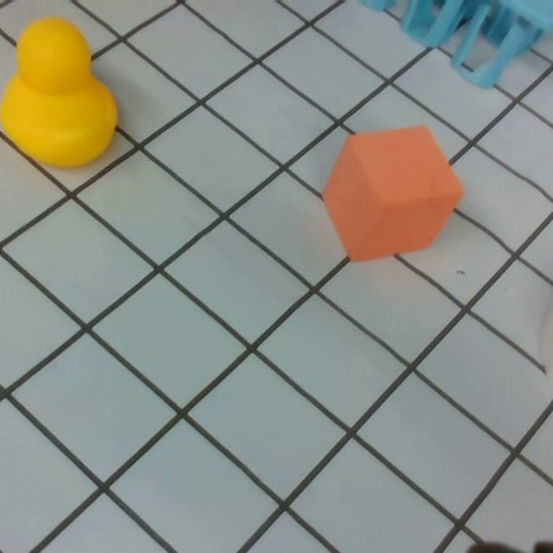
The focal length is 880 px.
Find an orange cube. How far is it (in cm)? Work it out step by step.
Pixel: (393, 192)
Opposite edges: (326, 204), (458, 179)
Size in pixels = sqrt((458 - 326)^2 + (204 - 179)^2) = 134 px
Physical size ≈ 5.4 cm
Depth = focal length * physical size / size in pixels = 880 * 5.4 / 134 = 35.5 cm
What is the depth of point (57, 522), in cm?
29.9
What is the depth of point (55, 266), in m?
0.349
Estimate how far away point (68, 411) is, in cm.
31.9
